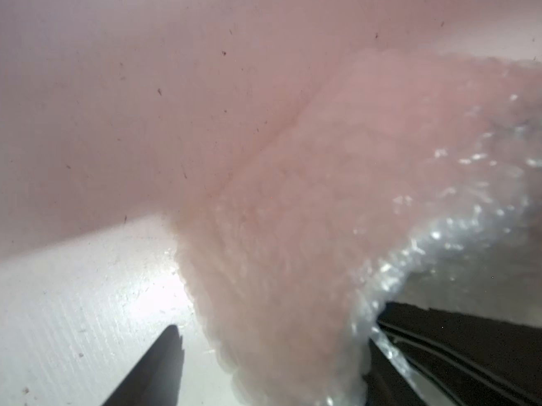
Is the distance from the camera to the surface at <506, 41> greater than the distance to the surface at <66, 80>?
Yes

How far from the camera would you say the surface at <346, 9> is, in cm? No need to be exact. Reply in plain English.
The distance between the camera and the surface at <346, 9> comes out to 15 cm.

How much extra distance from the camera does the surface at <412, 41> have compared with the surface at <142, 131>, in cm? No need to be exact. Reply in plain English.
From the camera, the surface at <412, 41> is more distant than the surface at <142, 131> by 5 cm.

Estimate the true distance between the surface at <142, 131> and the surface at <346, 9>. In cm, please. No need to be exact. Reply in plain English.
In the real scene, the surface at <142, 131> and the surface at <346, 9> are separated by 12 cm, point to point.

